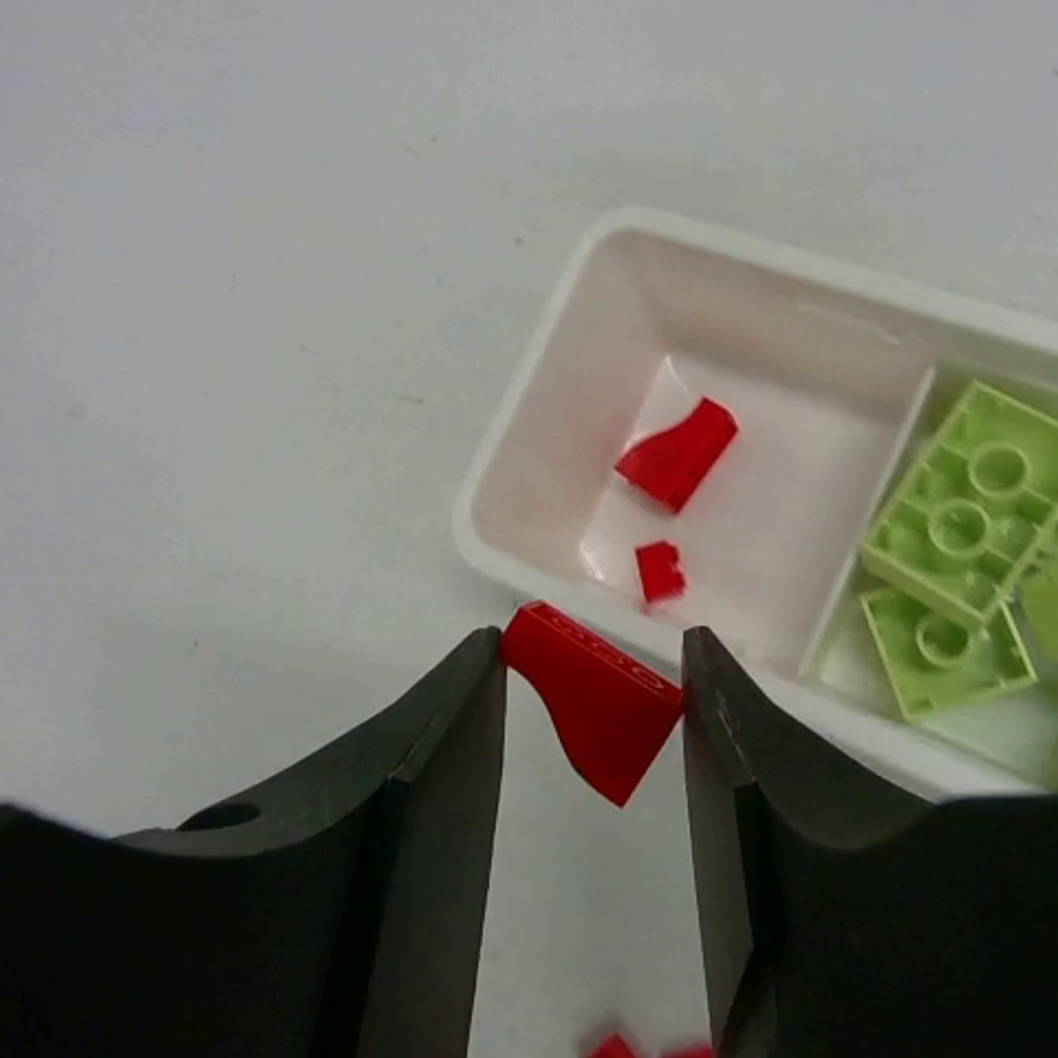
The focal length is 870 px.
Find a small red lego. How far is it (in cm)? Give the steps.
Position in the image: (668, 463)
Edges: (644, 492), (711, 402)
Size in pixels = sqrt((711 - 644)**2 + (492 - 402)**2) = 112 px
Physical size ~ 3.2 cm
Depth = focal length * physical size / size in pixels = 870 * 3.2 / 112 = 24.9 cm
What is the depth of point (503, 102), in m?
0.310
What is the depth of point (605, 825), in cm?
25.0
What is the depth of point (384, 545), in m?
0.288
